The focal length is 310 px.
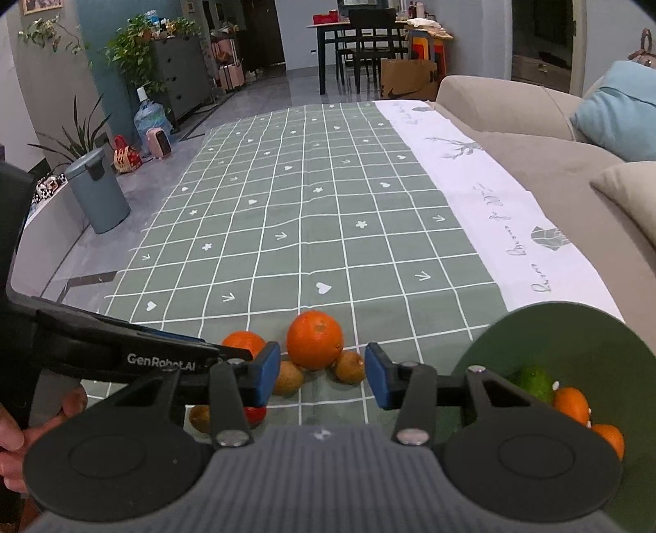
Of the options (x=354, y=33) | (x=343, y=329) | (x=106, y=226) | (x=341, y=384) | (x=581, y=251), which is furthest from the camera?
(x=354, y=33)

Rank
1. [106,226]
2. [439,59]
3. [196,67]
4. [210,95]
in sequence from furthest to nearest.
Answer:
[210,95], [196,67], [439,59], [106,226]

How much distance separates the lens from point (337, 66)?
9.603ft

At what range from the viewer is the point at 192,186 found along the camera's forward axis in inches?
20.10

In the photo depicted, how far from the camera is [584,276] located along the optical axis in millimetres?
260

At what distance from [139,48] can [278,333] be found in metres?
2.86

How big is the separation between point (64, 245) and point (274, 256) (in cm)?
162.1

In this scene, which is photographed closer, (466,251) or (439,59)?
(466,251)

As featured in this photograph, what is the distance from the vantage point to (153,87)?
196.6cm

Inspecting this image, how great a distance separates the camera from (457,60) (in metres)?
1.95

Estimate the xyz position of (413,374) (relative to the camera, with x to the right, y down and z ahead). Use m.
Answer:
(0.027, 0.030, 0.087)

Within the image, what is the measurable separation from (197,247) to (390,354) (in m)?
0.28

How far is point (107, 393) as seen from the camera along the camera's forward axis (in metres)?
0.23

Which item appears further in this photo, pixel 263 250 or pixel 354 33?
pixel 354 33

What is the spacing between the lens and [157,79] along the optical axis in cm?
202.1

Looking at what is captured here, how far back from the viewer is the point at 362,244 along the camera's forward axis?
0.34 metres

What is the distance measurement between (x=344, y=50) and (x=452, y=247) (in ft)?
10.55

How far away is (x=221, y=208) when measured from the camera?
1.427 ft

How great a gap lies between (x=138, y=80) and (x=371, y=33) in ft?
7.67

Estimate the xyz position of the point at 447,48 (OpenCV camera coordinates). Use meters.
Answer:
(1.103, -2.039, 2.015)

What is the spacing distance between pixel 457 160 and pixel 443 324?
1.157ft

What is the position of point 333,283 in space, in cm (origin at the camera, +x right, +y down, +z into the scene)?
(0.9, 0.7, 30.3)

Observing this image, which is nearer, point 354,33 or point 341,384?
point 341,384
